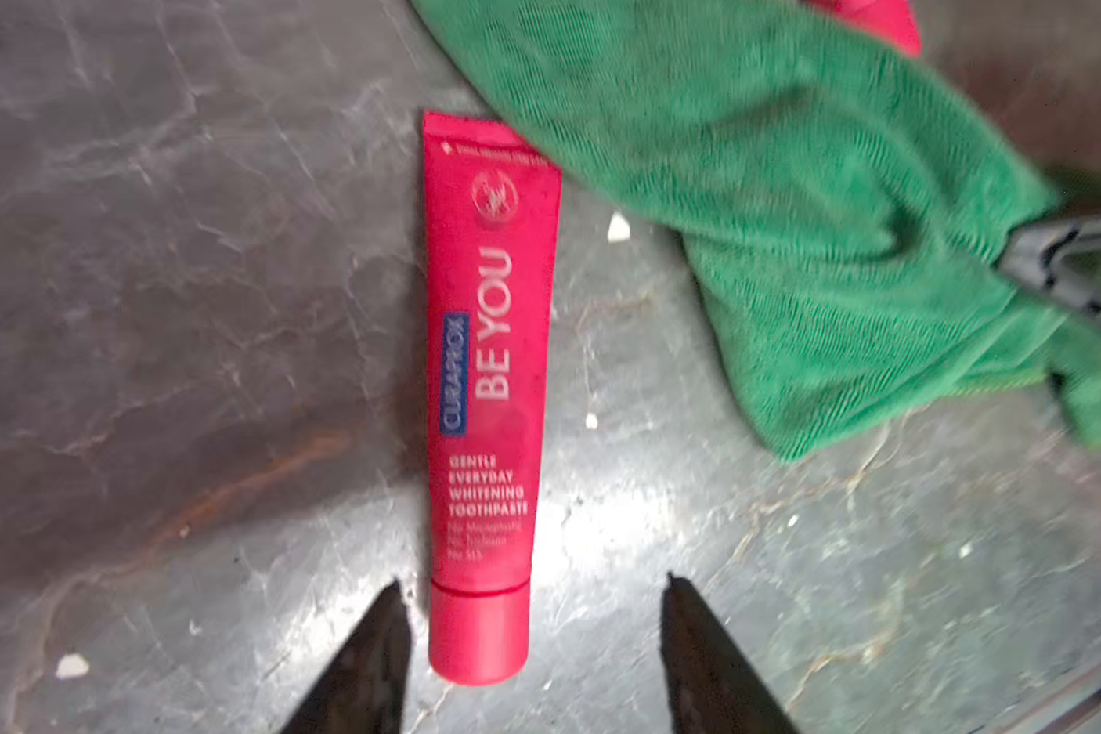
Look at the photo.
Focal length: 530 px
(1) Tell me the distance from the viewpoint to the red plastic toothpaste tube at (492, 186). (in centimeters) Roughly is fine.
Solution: 16 cm from the camera.
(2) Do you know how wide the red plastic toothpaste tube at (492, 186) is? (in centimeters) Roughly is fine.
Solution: It measures about 3 cm.
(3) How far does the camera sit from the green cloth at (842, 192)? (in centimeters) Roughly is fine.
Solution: Roughly 16 cm from the viewpoint.
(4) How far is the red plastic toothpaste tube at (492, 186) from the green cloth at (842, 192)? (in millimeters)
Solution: I get 105 mm.
